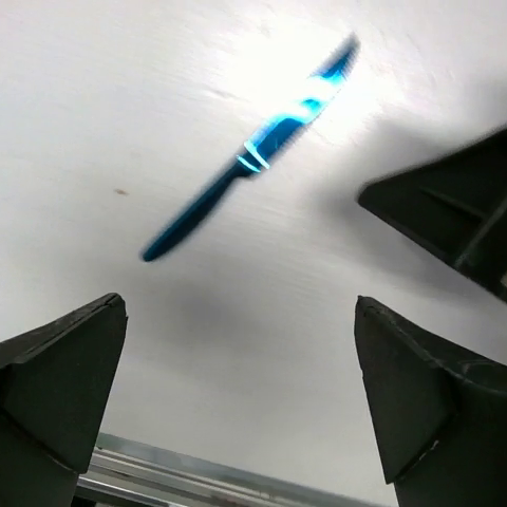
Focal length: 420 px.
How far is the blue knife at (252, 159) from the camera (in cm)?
30.0
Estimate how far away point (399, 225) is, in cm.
19.9
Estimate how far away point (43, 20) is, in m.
0.280
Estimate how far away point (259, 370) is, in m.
0.340
